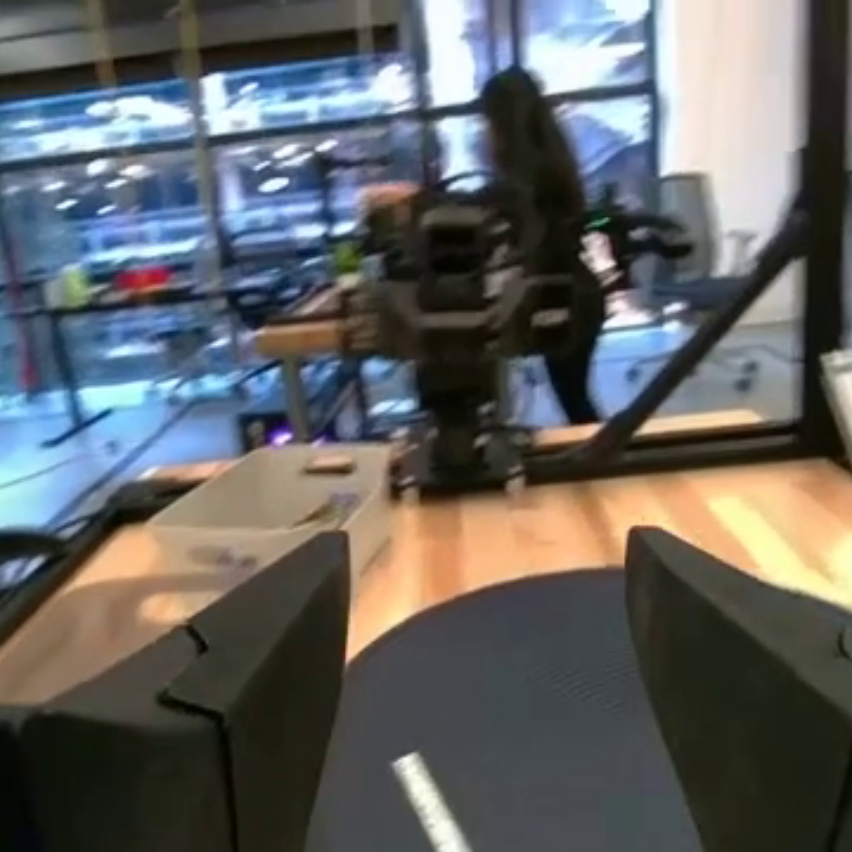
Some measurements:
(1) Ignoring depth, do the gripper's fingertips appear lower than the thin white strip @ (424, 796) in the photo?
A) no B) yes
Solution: A
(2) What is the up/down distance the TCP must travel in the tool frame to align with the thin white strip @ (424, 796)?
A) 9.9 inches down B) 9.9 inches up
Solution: A
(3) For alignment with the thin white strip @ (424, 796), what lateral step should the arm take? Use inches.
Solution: 0.4 inches left.
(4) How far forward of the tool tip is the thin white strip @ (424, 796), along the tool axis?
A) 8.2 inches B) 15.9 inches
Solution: A
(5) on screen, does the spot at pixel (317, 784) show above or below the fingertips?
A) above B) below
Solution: B
